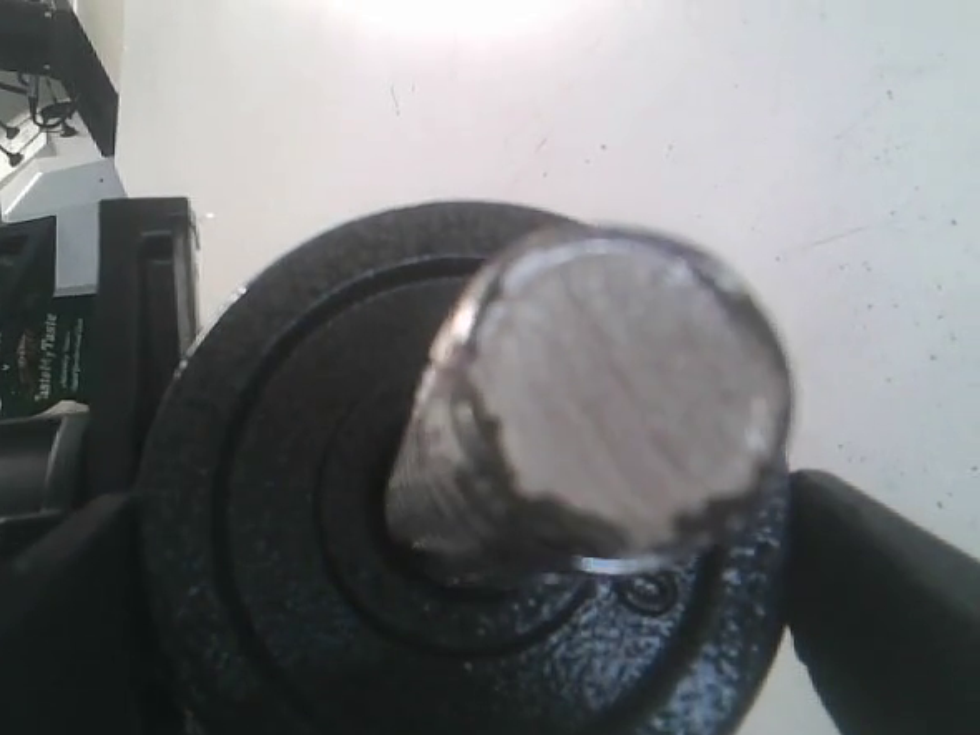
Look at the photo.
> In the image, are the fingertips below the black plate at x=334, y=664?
no
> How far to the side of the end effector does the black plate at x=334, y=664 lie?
left: 13 mm
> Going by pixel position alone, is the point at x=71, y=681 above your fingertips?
no
